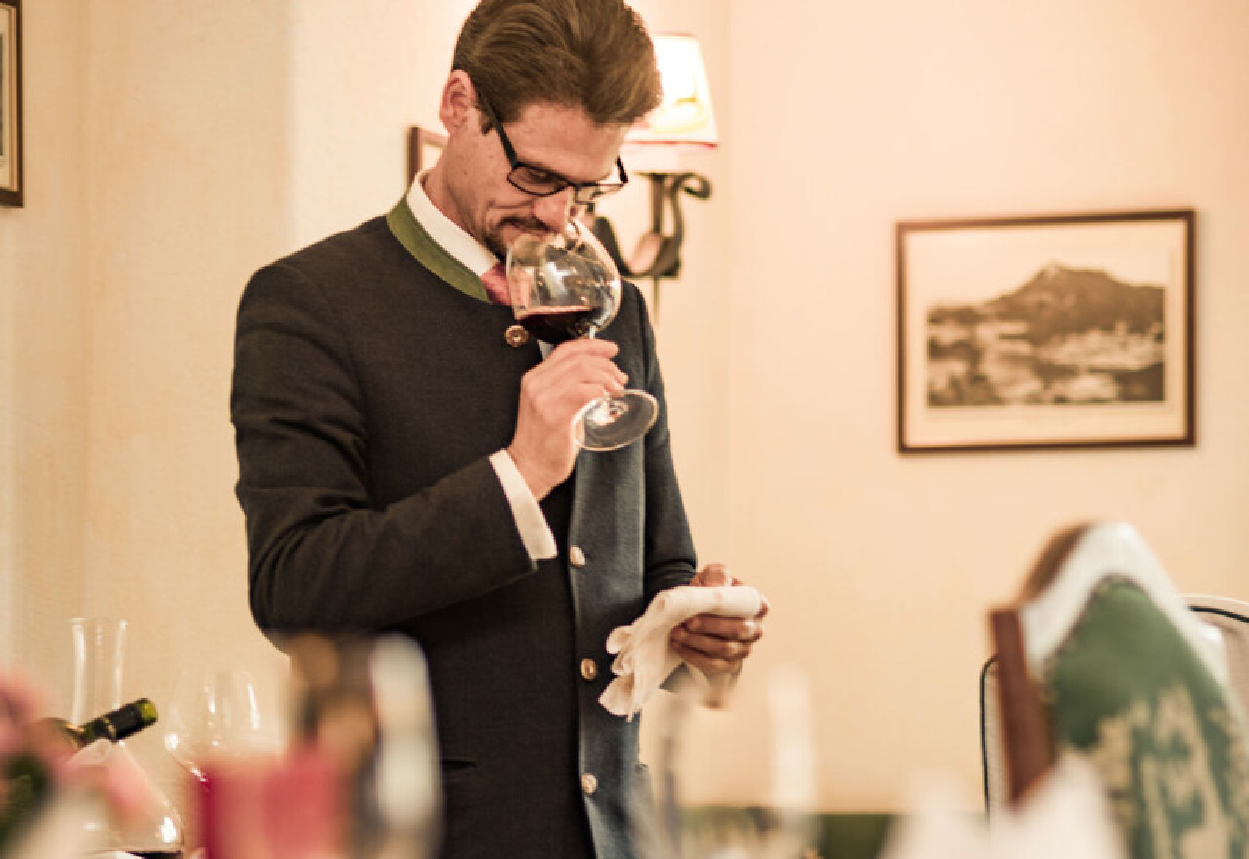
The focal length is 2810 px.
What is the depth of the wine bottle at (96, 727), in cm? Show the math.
Endpoints: (50, 732), (156, 709)
Actual span ≈ 8.1 cm
Apparent span = √((156 − 50)² + (732 − 709)²) = 108 px
Distance from the camera = focal length × actual span ÷ apparent span = 2810 × 8.1 ÷ 108 = 210.8 cm
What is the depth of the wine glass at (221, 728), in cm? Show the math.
Endpoints: (163, 733), (278, 733)
Actual span ≈ 8.8 cm
Apparent span = 278 − 163 = 115 px
Distance from the camera = focal length × actual span ÷ apparent span = 2810 × 8.8 ÷ 115 = 215.0 cm
